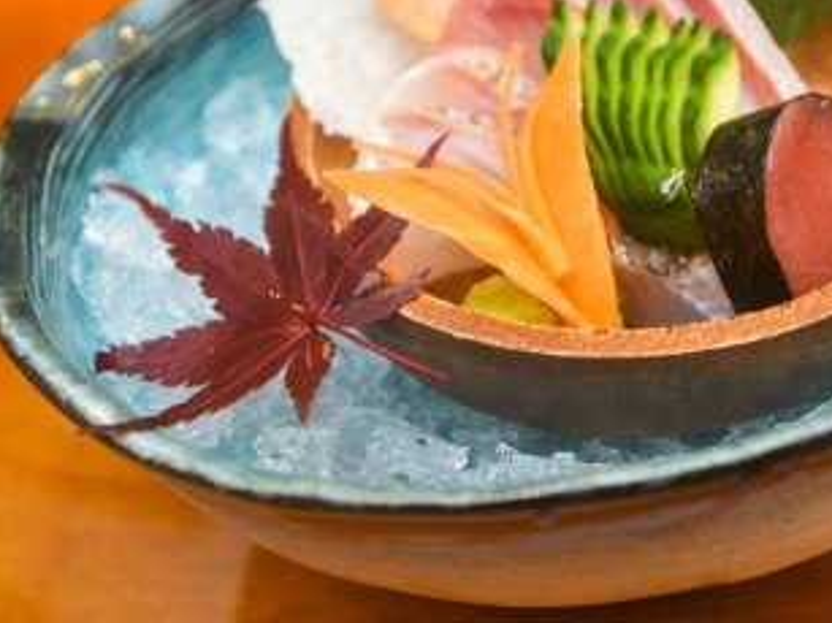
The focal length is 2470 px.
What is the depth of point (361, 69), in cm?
55.4
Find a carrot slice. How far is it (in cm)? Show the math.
Pixel: (518, 207)
Edges: (359, 144), (619, 304)
Span in the image = sqrt((619 - 359)^2 + (304 - 144)^2) = 305 px
Physical span ≈ 5.9 cm
Depth = focal length * physical span / span in the image = 2470 * 5.9 / 305 = 47.8 cm
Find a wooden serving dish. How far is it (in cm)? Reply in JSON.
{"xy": [776, 334], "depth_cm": 45.2}
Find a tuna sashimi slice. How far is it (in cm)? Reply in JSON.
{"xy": [800, 196], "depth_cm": 47.1}
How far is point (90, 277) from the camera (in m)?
0.526
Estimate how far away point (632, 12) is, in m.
0.528
